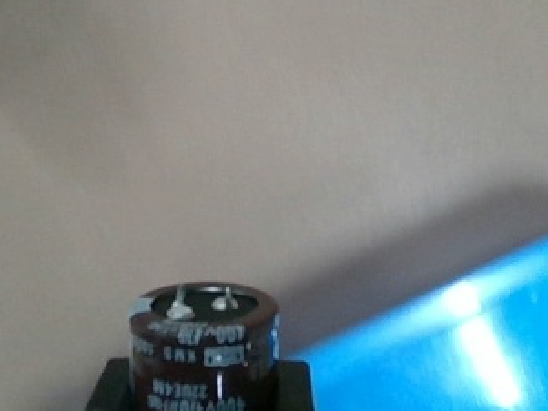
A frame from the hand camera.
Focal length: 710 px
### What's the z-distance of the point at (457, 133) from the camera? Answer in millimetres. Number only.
274

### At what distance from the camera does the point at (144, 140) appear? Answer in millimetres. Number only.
262

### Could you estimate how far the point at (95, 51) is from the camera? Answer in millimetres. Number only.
250

